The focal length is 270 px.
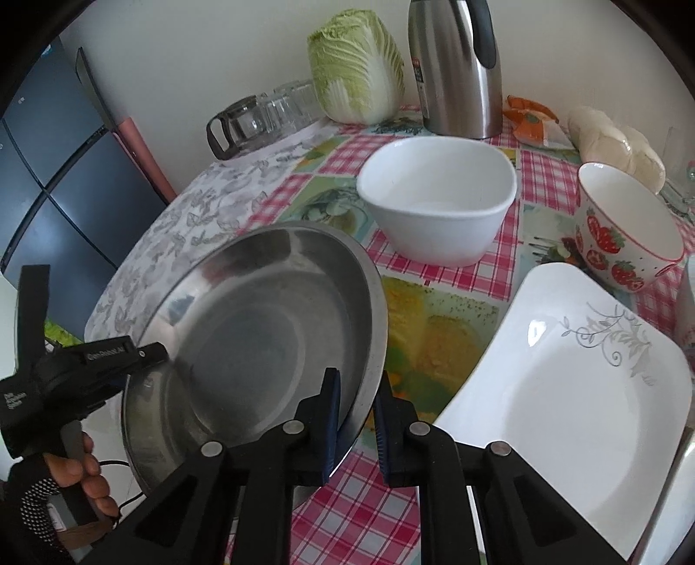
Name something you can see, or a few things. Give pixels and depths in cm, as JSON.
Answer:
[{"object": "tabletop", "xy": [438, 314], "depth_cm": 17.4}, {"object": "steel plate", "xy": [261, 321], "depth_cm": 19.6}]

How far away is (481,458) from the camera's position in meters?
0.07

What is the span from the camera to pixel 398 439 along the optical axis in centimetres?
7.6

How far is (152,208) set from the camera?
103.0cm

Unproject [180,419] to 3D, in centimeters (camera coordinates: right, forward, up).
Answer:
(-13.7, 16.8, -9.0)

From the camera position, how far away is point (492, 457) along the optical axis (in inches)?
2.40

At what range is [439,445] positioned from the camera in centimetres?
6.8

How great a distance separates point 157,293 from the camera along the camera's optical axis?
286 millimetres

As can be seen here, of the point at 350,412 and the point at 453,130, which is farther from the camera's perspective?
the point at 453,130

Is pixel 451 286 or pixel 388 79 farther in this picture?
pixel 388 79

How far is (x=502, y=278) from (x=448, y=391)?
0.09 m

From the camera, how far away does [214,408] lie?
169 millimetres

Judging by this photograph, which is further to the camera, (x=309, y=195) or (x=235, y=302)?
(x=309, y=195)

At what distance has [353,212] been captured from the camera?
0.832 feet

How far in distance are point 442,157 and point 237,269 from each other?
0.20 metres

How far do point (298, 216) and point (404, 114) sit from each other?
312mm

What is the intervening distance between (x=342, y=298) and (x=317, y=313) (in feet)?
0.07

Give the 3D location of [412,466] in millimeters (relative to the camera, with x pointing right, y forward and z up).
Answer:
(17, 65, -46)
